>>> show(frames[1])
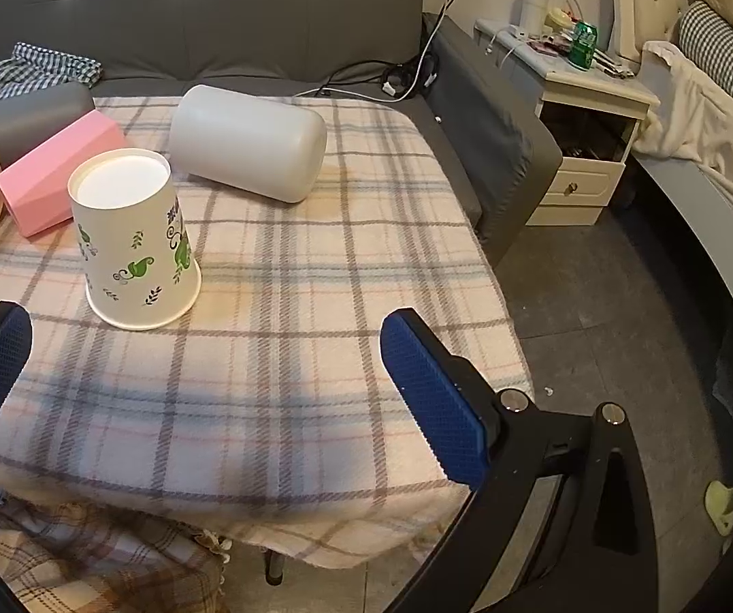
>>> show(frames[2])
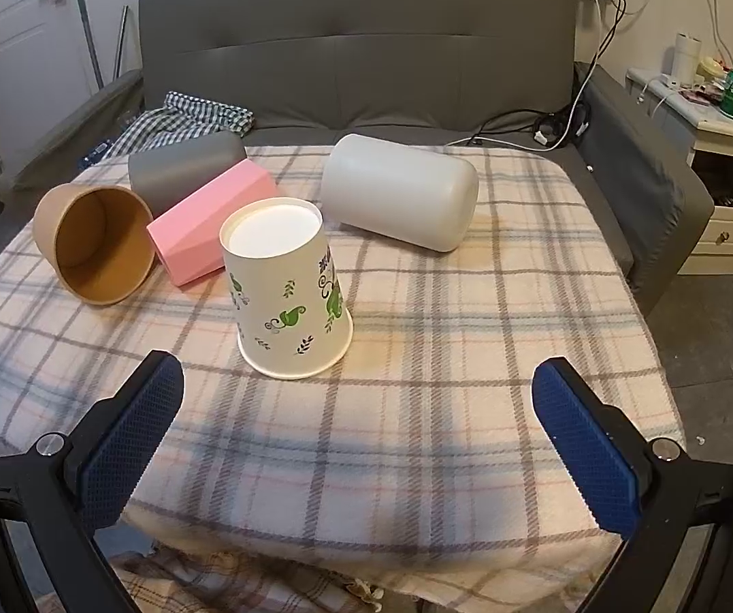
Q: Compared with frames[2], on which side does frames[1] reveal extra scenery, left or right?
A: right
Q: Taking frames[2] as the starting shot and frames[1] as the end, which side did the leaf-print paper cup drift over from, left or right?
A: right
